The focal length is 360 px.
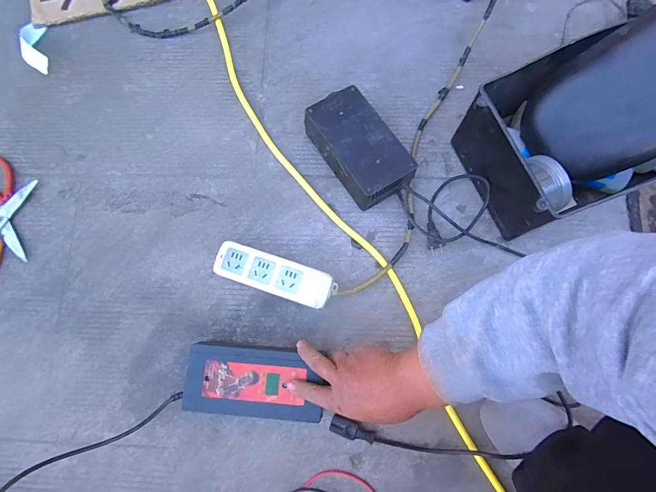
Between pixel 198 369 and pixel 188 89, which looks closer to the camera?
pixel 198 369

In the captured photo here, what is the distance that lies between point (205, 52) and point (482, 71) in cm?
46.7

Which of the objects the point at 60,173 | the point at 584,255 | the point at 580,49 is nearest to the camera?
the point at 584,255

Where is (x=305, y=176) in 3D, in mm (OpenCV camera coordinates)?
(-35, -108, 562)

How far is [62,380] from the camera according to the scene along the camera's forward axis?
50.3 cm

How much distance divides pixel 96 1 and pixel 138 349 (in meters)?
0.62

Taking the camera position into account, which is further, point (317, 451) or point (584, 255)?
point (317, 451)

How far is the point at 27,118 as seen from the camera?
1.987 feet

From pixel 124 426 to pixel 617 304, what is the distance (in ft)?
1.87

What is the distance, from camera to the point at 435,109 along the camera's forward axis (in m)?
0.57

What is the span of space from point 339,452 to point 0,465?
0.45m

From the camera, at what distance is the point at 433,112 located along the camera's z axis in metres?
0.57

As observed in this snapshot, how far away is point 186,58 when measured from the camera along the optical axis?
0.61 meters

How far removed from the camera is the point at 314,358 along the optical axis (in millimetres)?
423

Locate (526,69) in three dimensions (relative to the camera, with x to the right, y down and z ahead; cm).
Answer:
(26.0, -23.1, 47.0)

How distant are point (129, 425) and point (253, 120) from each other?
0.48 meters

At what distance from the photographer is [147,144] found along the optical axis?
1.916 feet

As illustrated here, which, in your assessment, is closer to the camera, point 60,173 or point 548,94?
point 548,94

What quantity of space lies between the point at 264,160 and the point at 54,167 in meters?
0.34

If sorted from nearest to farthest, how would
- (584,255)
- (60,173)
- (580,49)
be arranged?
(584,255) < (580,49) < (60,173)

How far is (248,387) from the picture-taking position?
0.45 meters

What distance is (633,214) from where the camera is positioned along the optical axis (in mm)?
539

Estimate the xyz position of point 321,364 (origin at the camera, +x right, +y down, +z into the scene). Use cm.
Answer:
(-0.8, 13.7, 41.6)
